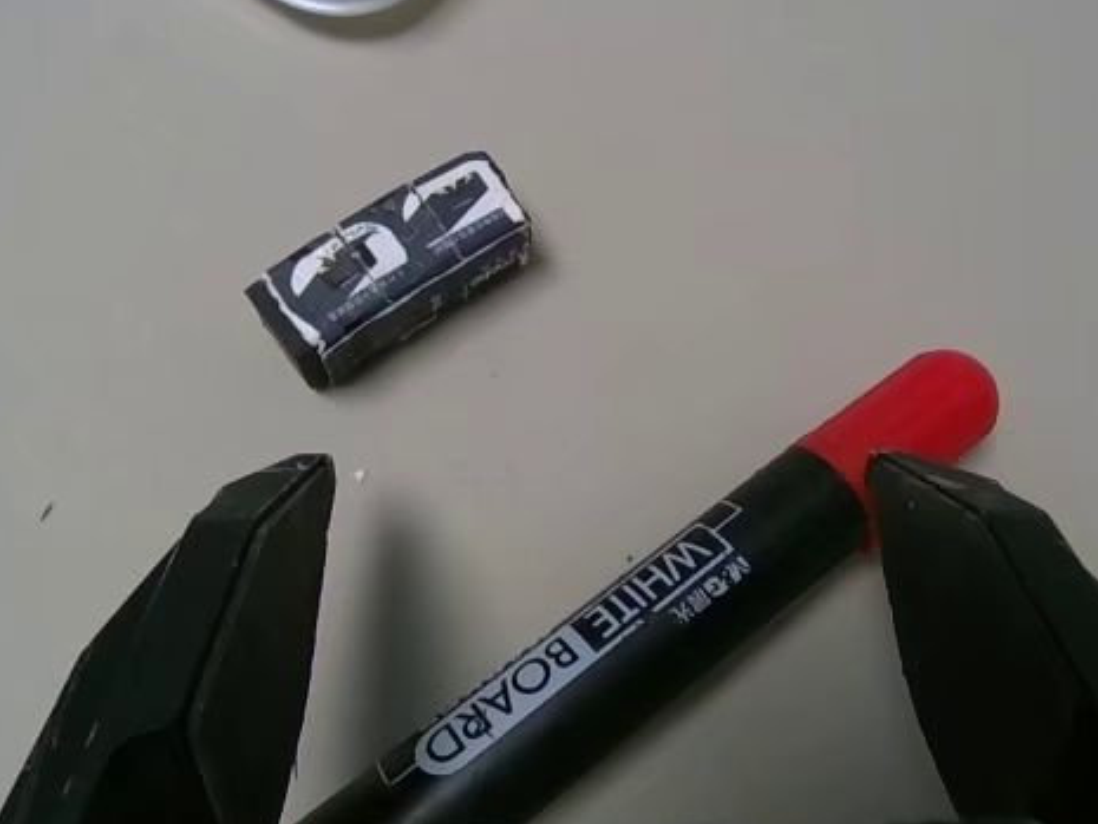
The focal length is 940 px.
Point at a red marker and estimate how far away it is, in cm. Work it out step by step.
Pixel: (520, 740)
Opposite edges: (598, 596), (675, 698)
Apparent size = √((675 − 598)² + (698 − 596)²) = 128 px
Real size ≈ 1.8 cm
Depth = focal length × real size / apparent size = 940 × 1.8 / 128 = 13.2 cm
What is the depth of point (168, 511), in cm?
13.7
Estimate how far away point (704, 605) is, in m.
0.13
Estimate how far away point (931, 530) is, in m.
0.10
